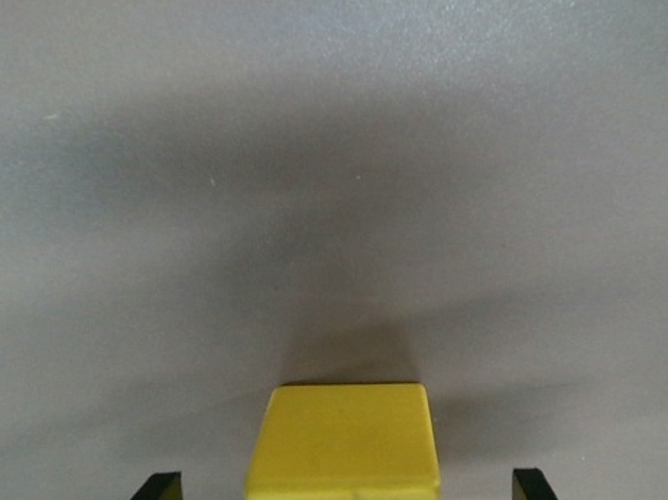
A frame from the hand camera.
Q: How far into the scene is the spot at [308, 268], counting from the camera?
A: 17.2 centimeters
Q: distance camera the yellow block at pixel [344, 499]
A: 13.6 centimeters
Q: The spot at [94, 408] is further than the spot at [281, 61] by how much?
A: 3.5 centimeters
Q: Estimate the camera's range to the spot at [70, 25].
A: 15.8 centimeters
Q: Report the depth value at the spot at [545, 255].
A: 16.5 centimeters
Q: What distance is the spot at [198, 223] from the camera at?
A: 17.1 centimeters
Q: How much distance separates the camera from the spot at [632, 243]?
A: 16.2 centimeters
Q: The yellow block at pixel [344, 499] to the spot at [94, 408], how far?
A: 10.0 centimeters
